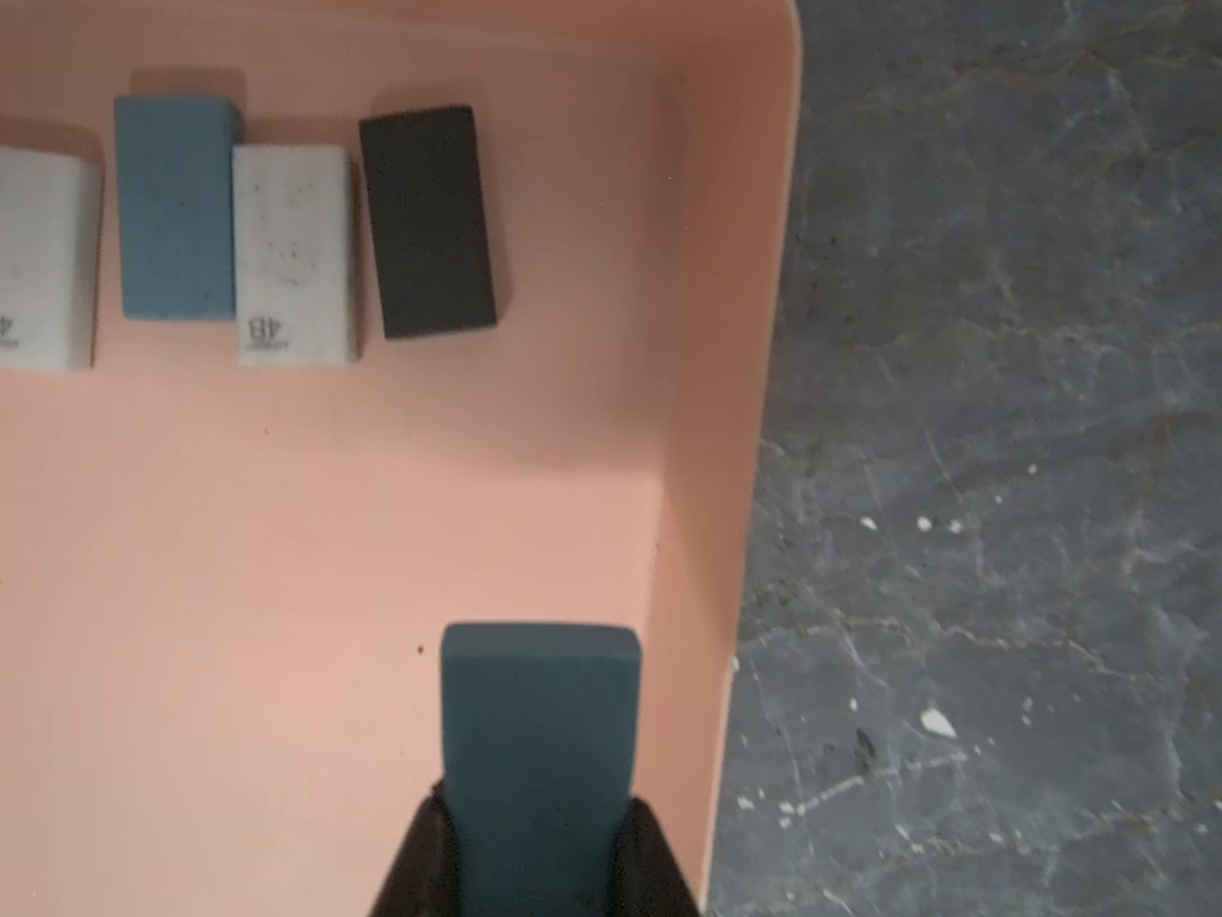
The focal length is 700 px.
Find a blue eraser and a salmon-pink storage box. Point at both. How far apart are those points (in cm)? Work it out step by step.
Blue eraser: at (540, 684), depth: about 8.8 cm
Salmon-pink storage box: at (89, 602), depth: about 16.6 cm
Difference in the image plane: about 10.7 cm
Depth difference = 16.6 - 8.8 = 7.8 cm
Distance = sqrt(difference in the image plane^2 + depth difference^2) = sqrt(10.7^2 + 7.8^2) = 13.2 cm
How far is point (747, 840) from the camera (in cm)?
17.5
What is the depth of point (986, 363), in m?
0.171
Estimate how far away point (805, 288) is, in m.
0.169
